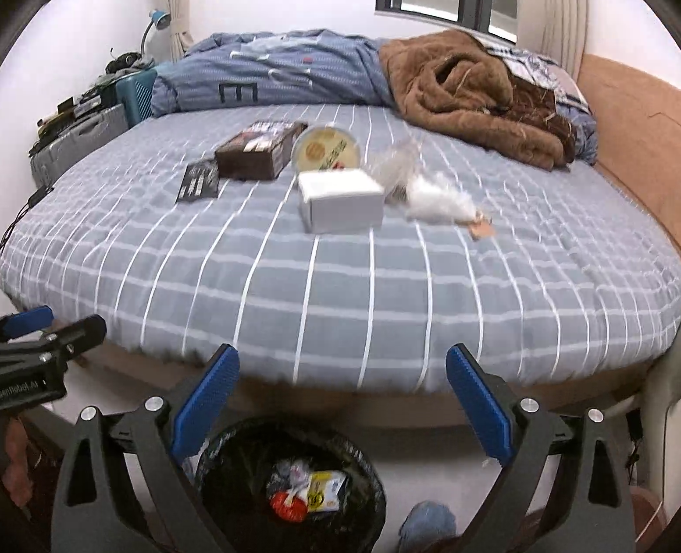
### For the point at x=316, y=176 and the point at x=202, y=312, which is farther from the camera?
The point at x=316, y=176.

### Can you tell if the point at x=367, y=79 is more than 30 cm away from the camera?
Yep.

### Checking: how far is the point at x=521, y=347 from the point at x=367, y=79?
90.7 cm.

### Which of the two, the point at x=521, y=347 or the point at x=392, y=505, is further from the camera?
The point at x=392, y=505.

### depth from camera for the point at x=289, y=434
38.4 cm.

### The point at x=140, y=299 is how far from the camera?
20.2 cm.

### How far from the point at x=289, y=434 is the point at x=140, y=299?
31.6 cm.

